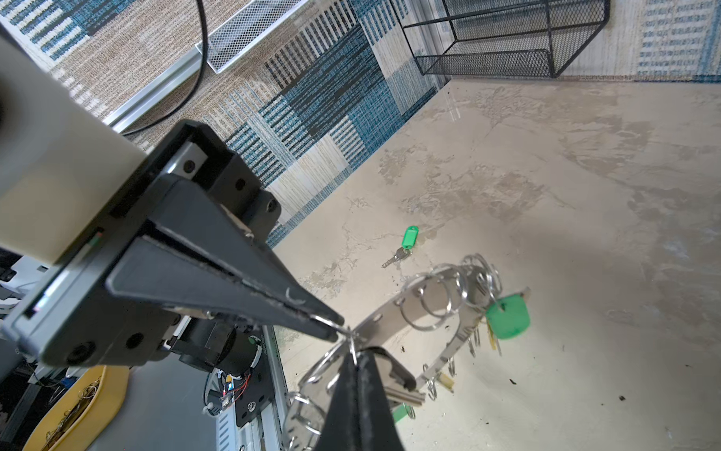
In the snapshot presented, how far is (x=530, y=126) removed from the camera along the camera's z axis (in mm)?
477

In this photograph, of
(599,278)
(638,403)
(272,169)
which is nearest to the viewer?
(638,403)

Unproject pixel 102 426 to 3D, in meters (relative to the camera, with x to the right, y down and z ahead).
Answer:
(-0.571, 0.416, 0.593)

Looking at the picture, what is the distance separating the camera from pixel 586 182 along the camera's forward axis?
36.2cm

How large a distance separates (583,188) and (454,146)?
24.6 centimetres

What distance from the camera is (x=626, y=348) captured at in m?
0.251

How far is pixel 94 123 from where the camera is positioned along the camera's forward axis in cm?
8.9

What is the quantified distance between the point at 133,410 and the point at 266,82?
74.8 cm

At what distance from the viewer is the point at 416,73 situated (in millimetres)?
752

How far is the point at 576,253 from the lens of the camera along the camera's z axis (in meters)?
0.318

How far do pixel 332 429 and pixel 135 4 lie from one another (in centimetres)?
70.0

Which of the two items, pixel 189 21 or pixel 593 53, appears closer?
pixel 593 53

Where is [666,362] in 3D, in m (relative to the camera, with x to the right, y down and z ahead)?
(0.264, 0.110, 0.234)

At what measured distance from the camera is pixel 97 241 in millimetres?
101

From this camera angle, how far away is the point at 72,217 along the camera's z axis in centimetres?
9.6

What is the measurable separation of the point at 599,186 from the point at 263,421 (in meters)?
0.567

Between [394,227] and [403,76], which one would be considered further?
[403,76]

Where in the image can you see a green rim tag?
(507, 315)
